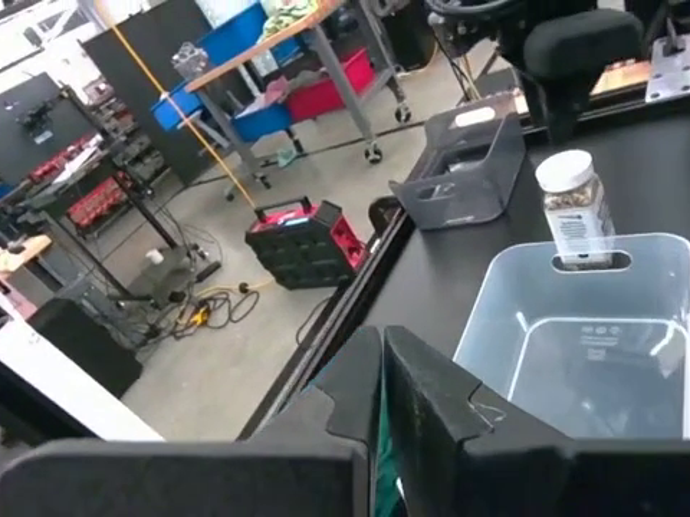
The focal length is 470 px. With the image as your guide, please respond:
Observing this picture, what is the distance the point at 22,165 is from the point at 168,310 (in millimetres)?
1248

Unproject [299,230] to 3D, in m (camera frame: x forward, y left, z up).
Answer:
(2.147, 0.210, 0.128)

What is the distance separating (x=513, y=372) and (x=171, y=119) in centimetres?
390.8

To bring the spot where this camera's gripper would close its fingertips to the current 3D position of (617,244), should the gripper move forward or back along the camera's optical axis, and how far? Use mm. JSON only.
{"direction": "forward", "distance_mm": 240}

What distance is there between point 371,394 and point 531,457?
32 millimetres

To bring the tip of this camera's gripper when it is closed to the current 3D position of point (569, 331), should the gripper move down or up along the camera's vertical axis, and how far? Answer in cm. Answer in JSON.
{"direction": "down", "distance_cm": 4.3}

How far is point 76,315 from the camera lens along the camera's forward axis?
239.1 cm

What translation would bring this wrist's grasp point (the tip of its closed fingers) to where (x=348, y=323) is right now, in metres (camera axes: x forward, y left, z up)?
(0.446, 0.005, -0.058)

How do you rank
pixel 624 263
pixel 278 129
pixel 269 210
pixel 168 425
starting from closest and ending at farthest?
pixel 624 263, pixel 168 425, pixel 269 210, pixel 278 129

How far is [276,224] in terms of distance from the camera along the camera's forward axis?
2.218 m

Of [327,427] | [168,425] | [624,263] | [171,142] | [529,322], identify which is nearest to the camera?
[327,427]

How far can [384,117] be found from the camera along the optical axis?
148.29 inches

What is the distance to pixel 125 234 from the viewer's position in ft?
14.763

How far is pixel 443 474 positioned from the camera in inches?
2.54

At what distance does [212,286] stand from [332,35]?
2.016 m

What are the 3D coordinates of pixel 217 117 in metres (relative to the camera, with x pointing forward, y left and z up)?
(3.604, 0.990, 1.098)

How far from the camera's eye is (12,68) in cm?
428.1

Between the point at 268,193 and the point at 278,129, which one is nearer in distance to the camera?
the point at 278,129

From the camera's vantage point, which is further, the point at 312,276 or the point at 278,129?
the point at 278,129

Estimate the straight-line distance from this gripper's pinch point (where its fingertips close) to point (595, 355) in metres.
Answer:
0.332

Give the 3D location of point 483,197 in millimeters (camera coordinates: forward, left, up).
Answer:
(562, -166, 73)

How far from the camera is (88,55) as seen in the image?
4.459 meters

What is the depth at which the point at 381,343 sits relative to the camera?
0.318 feet

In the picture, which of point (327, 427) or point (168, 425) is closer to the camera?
point (327, 427)

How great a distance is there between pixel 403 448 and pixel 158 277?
11.521ft

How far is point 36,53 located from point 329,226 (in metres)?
4.162

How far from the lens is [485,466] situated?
2.03 inches
